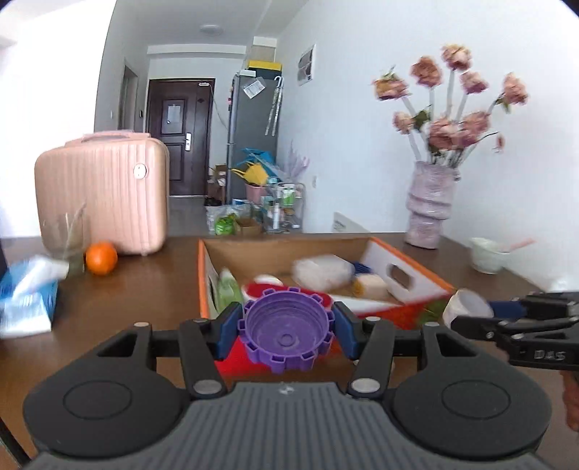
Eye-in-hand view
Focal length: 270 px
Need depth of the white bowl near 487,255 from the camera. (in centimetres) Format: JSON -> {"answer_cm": 53.7}
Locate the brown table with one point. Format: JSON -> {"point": [152, 289]}
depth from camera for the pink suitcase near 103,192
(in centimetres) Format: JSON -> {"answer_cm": 42.2}
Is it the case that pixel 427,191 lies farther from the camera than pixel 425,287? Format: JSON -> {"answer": true}
